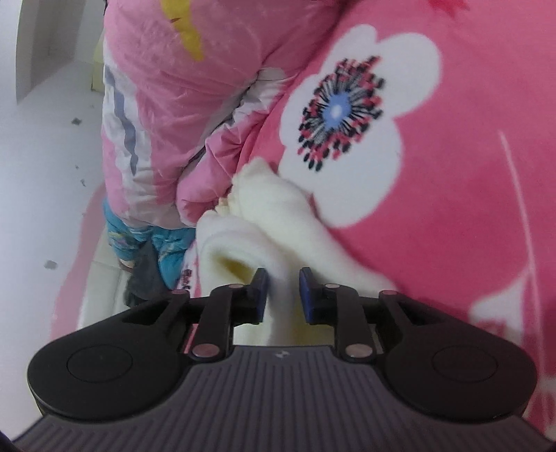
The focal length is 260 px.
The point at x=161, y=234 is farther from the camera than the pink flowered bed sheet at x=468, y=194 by 0.586 metres.
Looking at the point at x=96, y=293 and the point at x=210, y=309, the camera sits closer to the point at x=210, y=309.
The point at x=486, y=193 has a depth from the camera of 0.098 metres.
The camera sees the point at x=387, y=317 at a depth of 0.073 metres.
